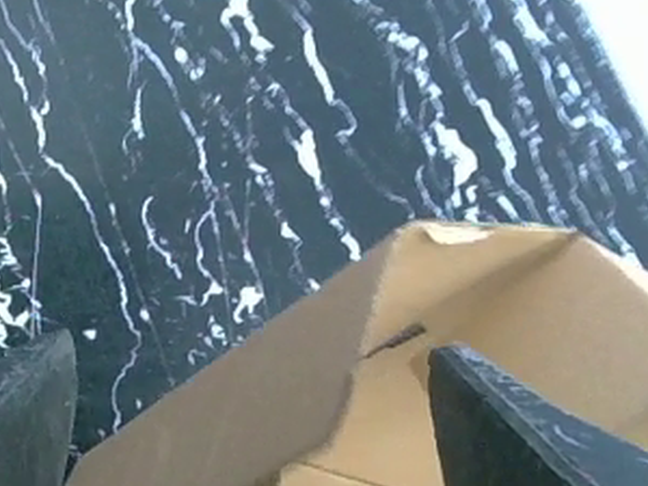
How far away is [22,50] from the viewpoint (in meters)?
0.365

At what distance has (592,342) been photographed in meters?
0.216

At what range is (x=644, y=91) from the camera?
0.746 m

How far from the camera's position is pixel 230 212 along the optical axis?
40.1cm

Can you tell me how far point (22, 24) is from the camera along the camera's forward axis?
371 mm

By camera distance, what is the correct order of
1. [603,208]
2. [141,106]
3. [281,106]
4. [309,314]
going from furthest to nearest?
[603,208] → [281,106] → [141,106] → [309,314]

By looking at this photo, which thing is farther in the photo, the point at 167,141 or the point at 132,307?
the point at 167,141

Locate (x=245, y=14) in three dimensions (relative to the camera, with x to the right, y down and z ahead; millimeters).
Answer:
(-44, -127, 467)

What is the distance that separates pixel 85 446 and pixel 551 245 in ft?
0.614

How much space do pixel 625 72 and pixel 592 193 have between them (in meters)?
0.176

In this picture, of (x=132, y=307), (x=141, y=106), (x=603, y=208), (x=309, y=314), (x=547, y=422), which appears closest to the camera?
(x=547, y=422)

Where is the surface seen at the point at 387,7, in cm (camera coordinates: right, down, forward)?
(4.1, -15.4, 55.7)

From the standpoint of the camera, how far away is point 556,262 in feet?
0.756

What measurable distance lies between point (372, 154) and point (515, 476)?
15.49 inches

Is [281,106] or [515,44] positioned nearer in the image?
[281,106]

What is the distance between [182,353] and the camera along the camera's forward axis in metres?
0.353

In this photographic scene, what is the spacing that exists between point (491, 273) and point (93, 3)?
0.865 feet

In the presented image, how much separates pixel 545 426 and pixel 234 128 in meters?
0.342

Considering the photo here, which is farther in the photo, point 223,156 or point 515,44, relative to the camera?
point 515,44

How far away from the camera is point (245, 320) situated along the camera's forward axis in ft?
1.249

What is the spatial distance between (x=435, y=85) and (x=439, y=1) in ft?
0.275

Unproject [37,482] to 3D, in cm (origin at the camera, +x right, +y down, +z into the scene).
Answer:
(-4.1, 3.4, 11.6)

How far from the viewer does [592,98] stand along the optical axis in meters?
0.682
